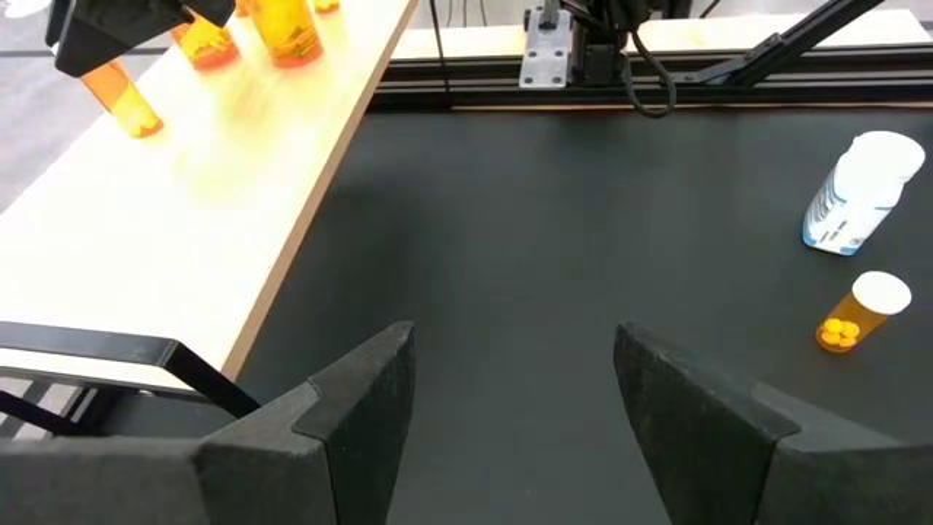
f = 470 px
<question>Which edge should a side-to-side scan start from, left or right, if the orange bottle at 201,38 is meant to come ahead of the white cap at 879,290?</question>
<answer>left</answer>
<question>If the orange bottle at 201,38 drifted to the right in the image, would it gain clearance from the white cap at 879,290?</question>
<answer>no</answer>
